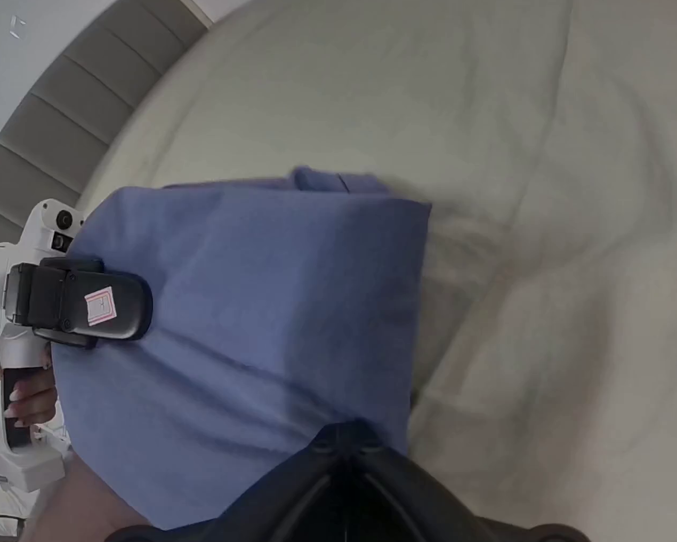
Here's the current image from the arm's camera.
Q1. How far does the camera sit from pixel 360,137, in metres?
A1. 0.173 meters

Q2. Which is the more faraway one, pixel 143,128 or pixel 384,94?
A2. Pixel 143,128

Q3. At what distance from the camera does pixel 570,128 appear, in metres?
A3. 0.116 meters

